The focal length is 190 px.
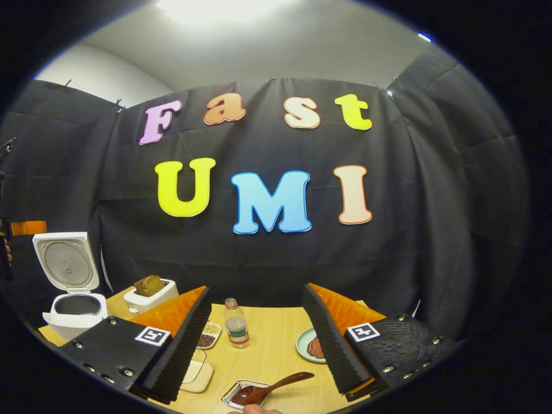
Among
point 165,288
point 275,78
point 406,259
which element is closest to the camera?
point 165,288

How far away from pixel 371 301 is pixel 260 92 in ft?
4.595

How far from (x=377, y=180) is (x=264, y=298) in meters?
0.836

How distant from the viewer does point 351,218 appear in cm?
79.0

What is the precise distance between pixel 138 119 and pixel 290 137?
0.916 meters

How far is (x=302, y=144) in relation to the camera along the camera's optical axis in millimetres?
846

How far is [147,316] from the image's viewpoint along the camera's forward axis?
73 mm

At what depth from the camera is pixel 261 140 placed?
85.1 cm

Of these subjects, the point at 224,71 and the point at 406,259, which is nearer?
the point at 406,259

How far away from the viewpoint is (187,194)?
81.5cm

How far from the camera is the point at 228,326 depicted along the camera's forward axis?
379mm

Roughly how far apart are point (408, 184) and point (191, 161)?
1.108 meters

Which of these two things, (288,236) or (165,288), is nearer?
(165,288)

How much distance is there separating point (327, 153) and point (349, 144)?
0.476ft

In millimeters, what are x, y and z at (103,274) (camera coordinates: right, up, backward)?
(-1028, -469, -671)

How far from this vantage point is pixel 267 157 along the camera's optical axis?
2.758 feet

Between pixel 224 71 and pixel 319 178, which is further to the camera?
pixel 224 71

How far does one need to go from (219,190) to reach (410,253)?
995 millimetres

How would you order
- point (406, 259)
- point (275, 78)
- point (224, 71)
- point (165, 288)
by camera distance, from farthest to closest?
point (224, 71) → point (275, 78) → point (406, 259) → point (165, 288)

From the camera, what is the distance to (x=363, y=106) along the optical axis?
881 mm

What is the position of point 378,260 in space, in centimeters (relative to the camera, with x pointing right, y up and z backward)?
(49.7, -28.2, -75.3)

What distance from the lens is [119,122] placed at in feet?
2.403

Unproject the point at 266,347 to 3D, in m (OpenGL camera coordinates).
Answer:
(-0.011, -0.470, -0.399)
